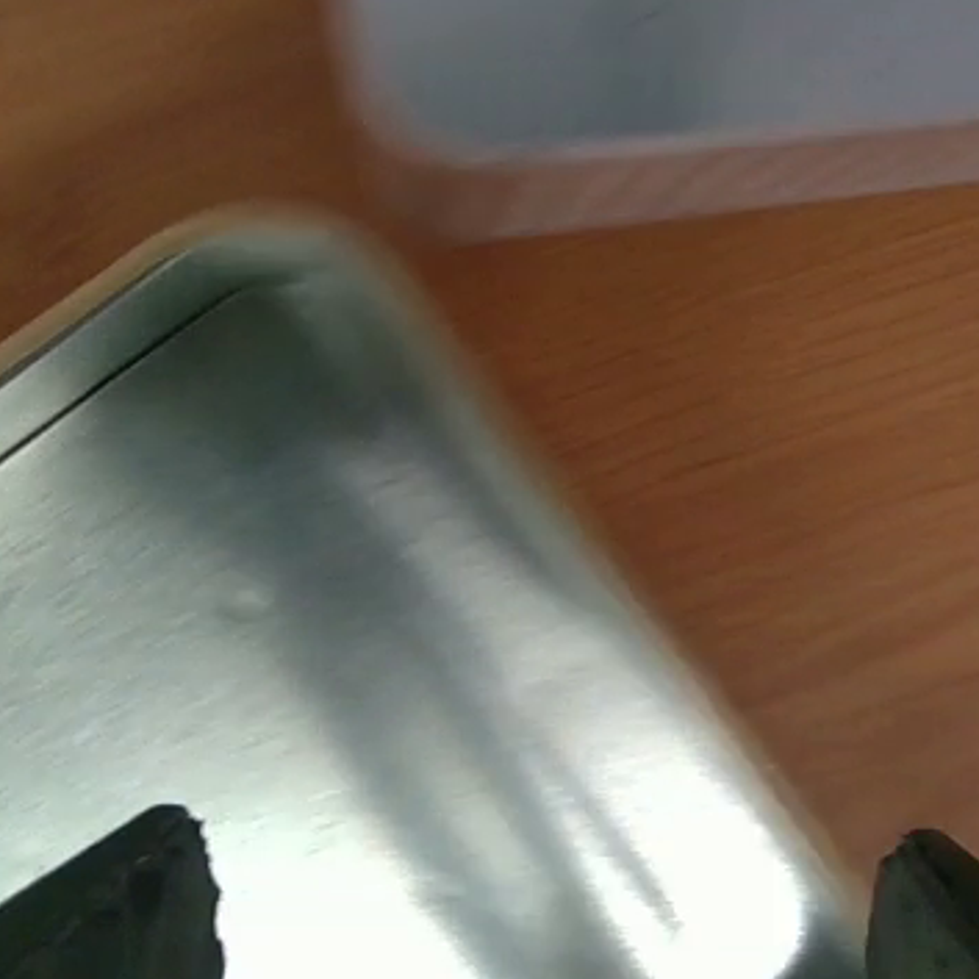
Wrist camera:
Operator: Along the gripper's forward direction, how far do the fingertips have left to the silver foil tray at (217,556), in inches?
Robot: I'd say 3.1 inches.
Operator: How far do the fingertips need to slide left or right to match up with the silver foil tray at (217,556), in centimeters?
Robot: Roughly 5.4 centimeters to the left.
